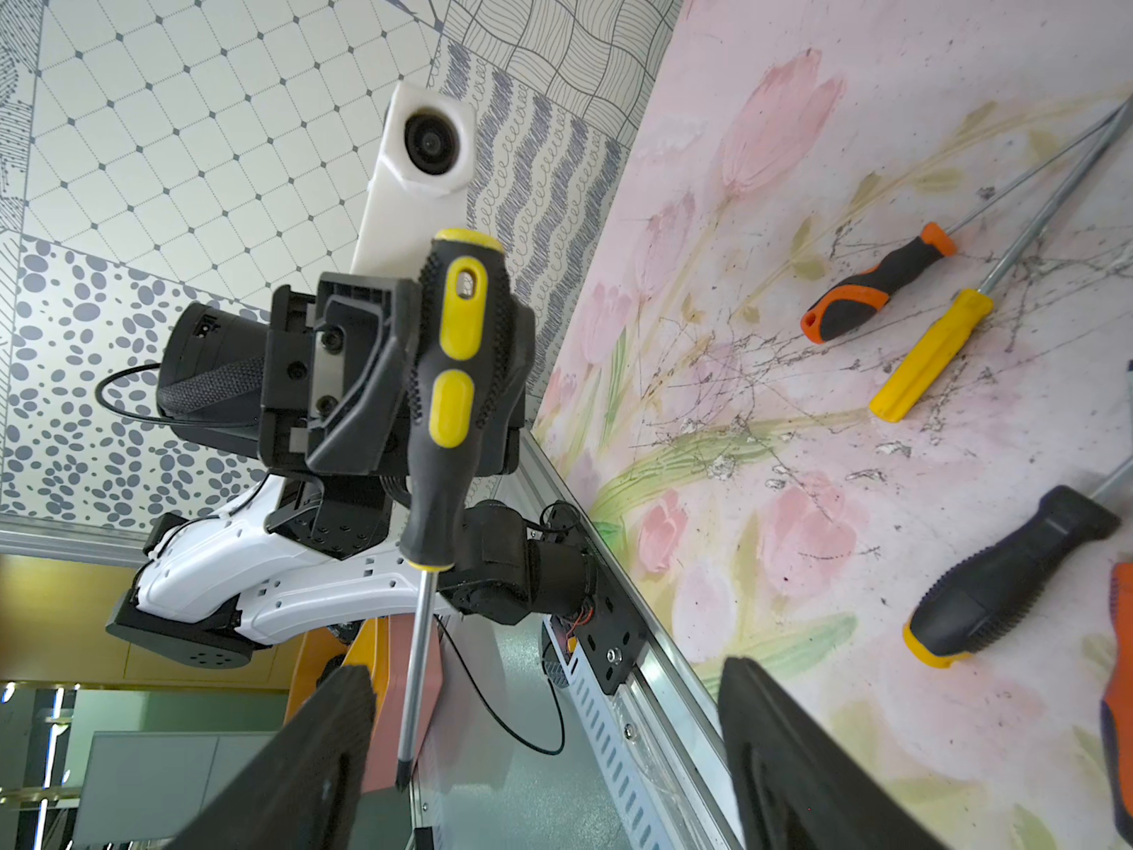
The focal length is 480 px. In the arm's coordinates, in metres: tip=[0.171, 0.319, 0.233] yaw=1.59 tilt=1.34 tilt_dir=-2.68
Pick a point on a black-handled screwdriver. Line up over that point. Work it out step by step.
Black-handled screwdriver: pixel (1000, 581)
Spot straight below the gripper: (1049, 734)
Gap right in the picture ≈ 0.016 m, after correcting for the viewing angle (in raw pixels, the point is left of the landing spot)
Gap up in the picture ≈ 0.048 m
Picture right, in the arm's axes = (cos(yaw), sin(yaw)) = (cos(1.59), sin(1.59)) = (-0.019, 1.000)
Picture up, in the arm's axes = (-sin(yaw), cos(yaw)) = (-1.000, -0.019)
Move = gap right × picture right + gap up × picture up = 0.016 × (-0.019, 1.000) + 0.048 × (-1.000, -0.019) = (-0.048, 0.015) m
New position = tip + move = (0.171, 0.319) + (-0.048, 0.015) = (0.123, 0.334) m
Distance to move = √((-0.048)² + 0.015²) = 0.050 m
Lined up before moving (within 0.02 m)? 0.050 ≥ 0.02, so no
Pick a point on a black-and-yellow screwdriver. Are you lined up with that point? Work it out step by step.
Black-and-yellow screwdriver: pixel (448, 383)
Spot straight below the gripper: (1049, 734)
Gap right in the picture ≈ 0.001 m
Gap up in the picture ≈ 0.061 m
Picture right, in the arm's axes = (cos(yaw), sin(yaw)) = (cos(1.59), sin(1.59)) = (-0.019, 1.000)
Picture up, in the arm's axes = (-sin(yaw), cos(yaw)) = (-1.000, -0.019)
Move = gap right × picture right + gap up × picture up = 0.001 × (-0.019, 1.000) + 0.061 × (-1.000, -0.019) = (-0.061, 0.000) m
New position = tip + move = (0.171, 0.319) + (-0.061, 0.000) = (0.110, 0.319) m
Distance to move = √((-0.061)² + 0.000²) = 0.061 m
Lined up (within 0.02 m)? 0.061 ≥ 0.02, so no
